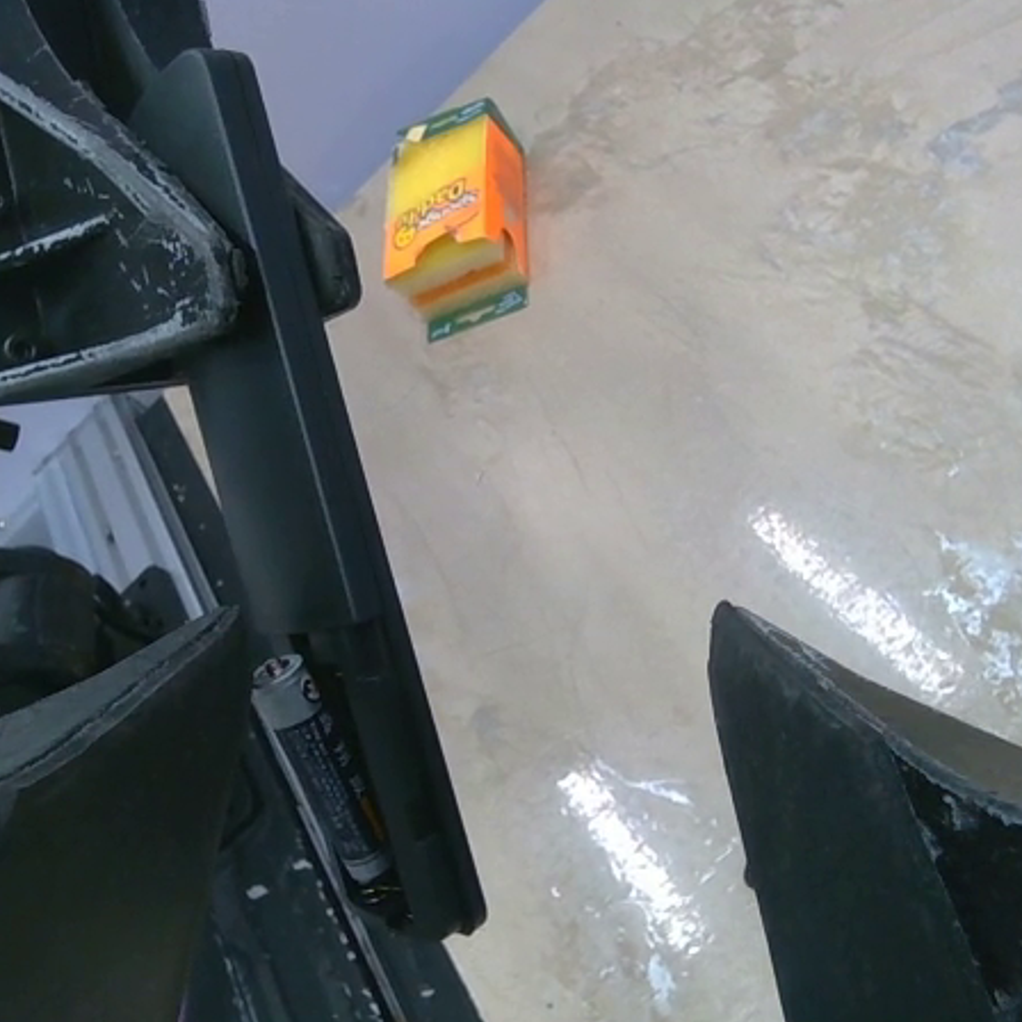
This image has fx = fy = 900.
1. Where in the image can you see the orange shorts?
I don't see any orange shorts in this image.
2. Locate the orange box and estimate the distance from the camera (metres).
(461, 213), 0.508 meters
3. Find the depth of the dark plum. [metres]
I don't see any dark plum in this image.
